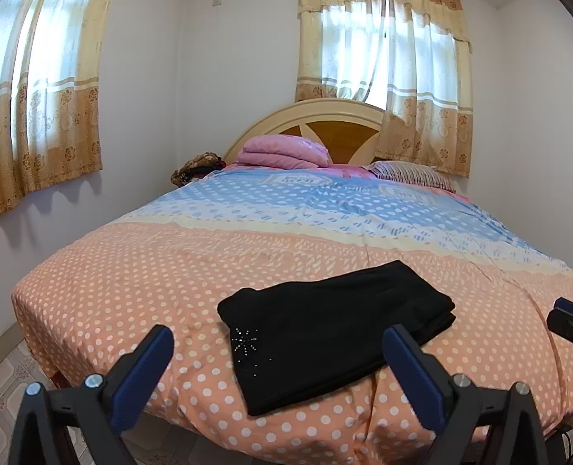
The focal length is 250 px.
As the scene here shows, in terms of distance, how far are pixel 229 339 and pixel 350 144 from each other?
1.86 metres

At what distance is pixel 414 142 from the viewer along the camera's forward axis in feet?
5.54

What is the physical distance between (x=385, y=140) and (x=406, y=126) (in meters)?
0.21

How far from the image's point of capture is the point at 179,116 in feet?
6.68

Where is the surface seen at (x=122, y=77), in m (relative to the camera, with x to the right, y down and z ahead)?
(-1.112, -1.124, 1.232)

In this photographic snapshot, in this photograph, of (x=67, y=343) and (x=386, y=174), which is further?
(x=386, y=174)

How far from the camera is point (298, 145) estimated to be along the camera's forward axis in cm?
158.0

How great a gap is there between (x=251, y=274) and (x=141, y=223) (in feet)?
1.37

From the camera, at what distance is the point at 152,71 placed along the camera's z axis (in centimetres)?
151.6

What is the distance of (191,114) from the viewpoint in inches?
79.31

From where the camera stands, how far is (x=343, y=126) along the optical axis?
1.81 m

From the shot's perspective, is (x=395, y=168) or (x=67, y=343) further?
(x=395, y=168)

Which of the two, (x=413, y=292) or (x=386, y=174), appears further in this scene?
(x=386, y=174)

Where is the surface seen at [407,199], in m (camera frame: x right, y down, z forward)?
(0.563, -0.164, 1.069)

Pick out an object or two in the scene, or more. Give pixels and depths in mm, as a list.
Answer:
- folded black pants [326, 324]: 270 mm
- bedspread [210, 274]: 413 mm
- bed [119, 282]: 360 mm
- headboard [342, 130]: 1818 mm

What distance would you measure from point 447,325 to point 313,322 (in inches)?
7.75

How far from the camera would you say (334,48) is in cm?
158.7

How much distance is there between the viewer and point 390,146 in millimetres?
1751
